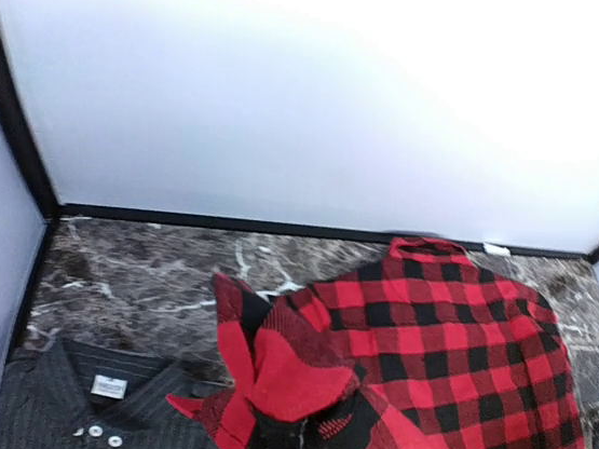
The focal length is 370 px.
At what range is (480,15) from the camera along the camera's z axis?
323 mm

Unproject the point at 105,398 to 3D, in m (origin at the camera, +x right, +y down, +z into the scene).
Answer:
(-0.198, 0.180, 0.315)

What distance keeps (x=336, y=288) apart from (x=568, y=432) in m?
0.461

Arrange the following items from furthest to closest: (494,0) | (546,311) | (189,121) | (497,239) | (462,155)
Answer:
(497,239)
(546,311)
(462,155)
(189,121)
(494,0)

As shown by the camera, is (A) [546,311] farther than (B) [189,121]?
Yes

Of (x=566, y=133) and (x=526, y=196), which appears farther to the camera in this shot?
(x=526, y=196)

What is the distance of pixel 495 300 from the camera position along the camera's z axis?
562 millimetres

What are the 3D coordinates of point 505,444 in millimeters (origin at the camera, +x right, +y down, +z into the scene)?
(304, 313, 414)

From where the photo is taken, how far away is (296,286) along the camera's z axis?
1.680 ft

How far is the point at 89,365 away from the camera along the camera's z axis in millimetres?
334

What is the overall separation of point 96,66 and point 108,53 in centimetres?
2.4

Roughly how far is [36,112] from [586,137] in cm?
80.3

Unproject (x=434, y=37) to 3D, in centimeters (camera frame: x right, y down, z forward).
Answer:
(14.8, -20.1, 34.8)

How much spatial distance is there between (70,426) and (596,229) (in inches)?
40.06

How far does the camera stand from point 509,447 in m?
0.410

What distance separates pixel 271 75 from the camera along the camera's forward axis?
1.254 ft

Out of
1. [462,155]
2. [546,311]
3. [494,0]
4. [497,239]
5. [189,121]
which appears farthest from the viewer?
[497,239]

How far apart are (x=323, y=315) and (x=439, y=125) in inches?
11.49

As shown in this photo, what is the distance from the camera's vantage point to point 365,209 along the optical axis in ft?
1.895

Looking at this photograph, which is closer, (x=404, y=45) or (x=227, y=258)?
(x=404, y=45)

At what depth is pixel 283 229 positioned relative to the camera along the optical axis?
57.3cm

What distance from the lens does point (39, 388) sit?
0.290m

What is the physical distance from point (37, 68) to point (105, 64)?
0.092m
